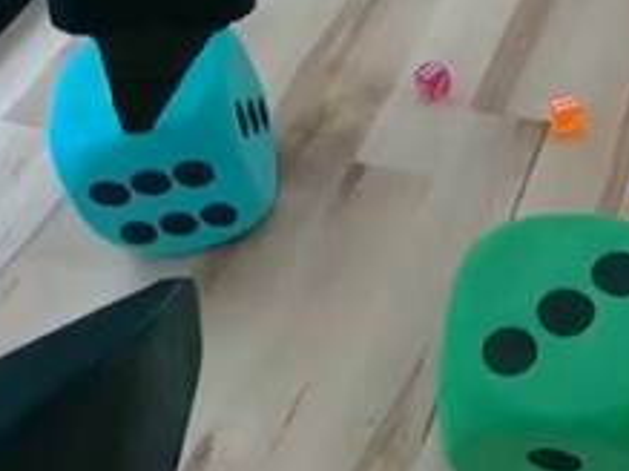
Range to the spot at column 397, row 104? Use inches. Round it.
About 19 inches
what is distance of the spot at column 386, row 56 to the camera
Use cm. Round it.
About 49 centimeters
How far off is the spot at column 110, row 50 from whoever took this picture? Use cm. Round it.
About 34 centimeters
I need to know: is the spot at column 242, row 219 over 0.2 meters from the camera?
Yes
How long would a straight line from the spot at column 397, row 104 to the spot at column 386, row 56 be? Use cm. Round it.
About 4 centimeters
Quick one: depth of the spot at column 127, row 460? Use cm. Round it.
About 9 centimeters
